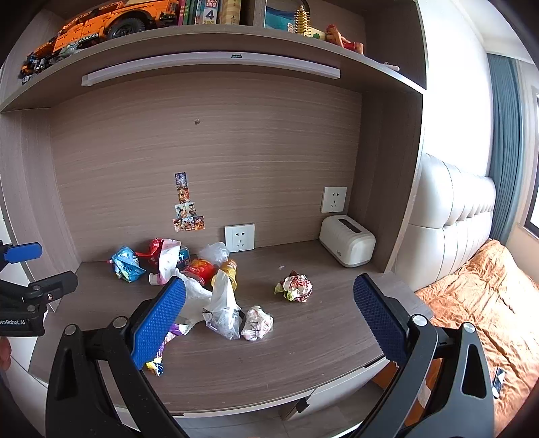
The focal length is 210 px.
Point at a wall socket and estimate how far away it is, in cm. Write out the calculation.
Location: (333, 199)
Endpoints: (333, 186), (333, 213)
Size in the image = 213 - 186 = 27 px
Physical size ≈ 8.8 cm
Distance from the camera = focal length × physical size / size in the image = 210 × 8.8 / 27 = 68.4 cm
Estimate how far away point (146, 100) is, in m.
0.362
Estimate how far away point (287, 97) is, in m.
0.461
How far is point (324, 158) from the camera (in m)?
0.569
